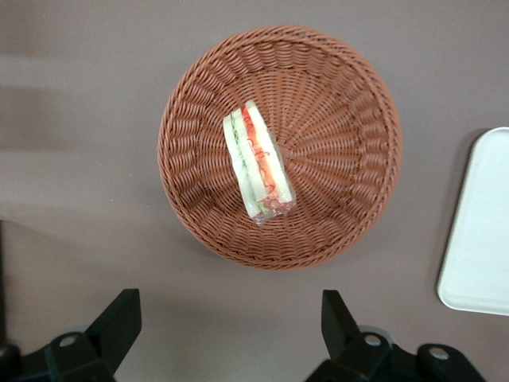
I need the width of the round reddish-brown basket @ (350,159). Answer in cm. Use a full sentence.
=> The round reddish-brown basket @ (350,159) is approximately 28.9 cm in width.
Tell me the distance from the viewpoint to the round reddish-brown basket @ (350,159). Answer in cm. Use a full sentence.
=> In camera coordinates, the round reddish-brown basket @ (350,159) has a depth of 40.8 cm.
What's the distance to the sandwich @ (258,160) from the camera position, in cm? Use a full sentence.
=> The estimated depth of the sandwich @ (258,160) from the camera is 32.8 cm.
